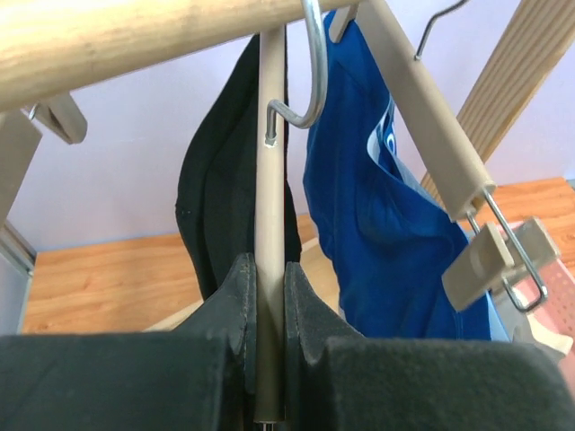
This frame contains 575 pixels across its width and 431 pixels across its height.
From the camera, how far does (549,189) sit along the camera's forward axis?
0.84 metres

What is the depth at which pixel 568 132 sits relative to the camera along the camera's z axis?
0.75m

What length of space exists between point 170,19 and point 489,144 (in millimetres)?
348

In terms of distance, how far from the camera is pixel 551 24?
289 mm

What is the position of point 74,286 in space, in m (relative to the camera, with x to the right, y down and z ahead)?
(-0.372, 0.125, 0.661)

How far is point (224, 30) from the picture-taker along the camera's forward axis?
12.5 centimetres

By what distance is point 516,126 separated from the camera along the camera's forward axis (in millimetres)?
708

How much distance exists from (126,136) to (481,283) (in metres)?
0.52

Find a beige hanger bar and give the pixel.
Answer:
(271, 206)

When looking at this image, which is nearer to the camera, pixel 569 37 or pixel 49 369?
pixel 49 369

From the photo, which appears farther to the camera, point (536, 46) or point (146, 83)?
point (146, 83)

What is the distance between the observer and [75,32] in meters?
0.10

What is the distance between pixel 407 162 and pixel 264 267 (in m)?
0.65

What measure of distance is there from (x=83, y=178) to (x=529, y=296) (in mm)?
772

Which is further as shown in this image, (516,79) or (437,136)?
(516,79)

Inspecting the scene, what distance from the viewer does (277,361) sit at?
10.4 cm

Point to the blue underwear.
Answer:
[358,224]

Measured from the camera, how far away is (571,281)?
61.2 centimetres

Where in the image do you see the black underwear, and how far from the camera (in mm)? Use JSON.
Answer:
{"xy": [218, 197], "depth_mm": 185}

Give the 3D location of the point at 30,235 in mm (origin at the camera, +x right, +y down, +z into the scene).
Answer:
(-454, 36, 665)
